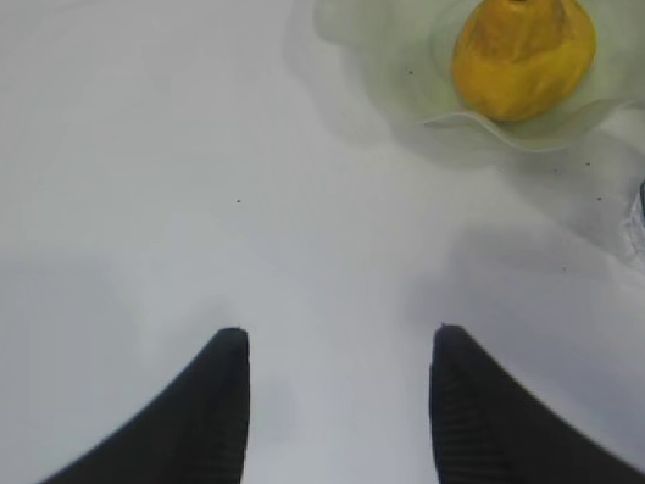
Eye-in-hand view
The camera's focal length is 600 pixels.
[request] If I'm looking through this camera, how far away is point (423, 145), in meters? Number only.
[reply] 0.346
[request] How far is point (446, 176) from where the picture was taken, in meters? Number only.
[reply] 0.336
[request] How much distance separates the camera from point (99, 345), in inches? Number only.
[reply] 12.8
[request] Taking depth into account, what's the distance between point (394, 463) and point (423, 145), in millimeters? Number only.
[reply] 173
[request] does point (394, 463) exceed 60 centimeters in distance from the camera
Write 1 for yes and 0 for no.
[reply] 0
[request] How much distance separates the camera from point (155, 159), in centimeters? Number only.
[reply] 37.1
